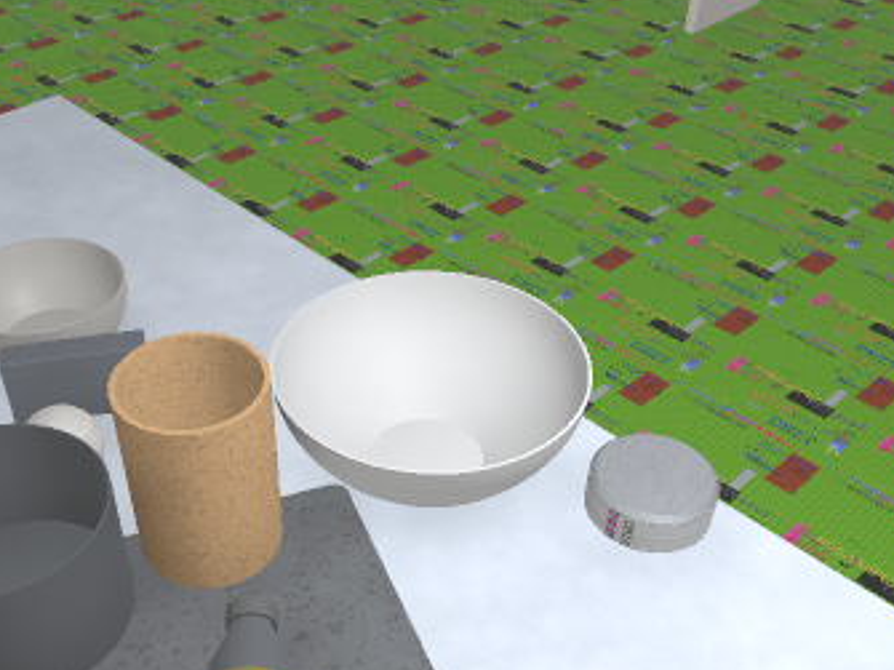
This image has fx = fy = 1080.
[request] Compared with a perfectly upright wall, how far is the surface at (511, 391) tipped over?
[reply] 44°
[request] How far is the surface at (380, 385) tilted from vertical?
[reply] 48°
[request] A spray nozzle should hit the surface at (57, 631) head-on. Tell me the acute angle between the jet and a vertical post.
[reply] 90°
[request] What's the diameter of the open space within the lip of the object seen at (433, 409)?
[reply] 20.6 centimeters
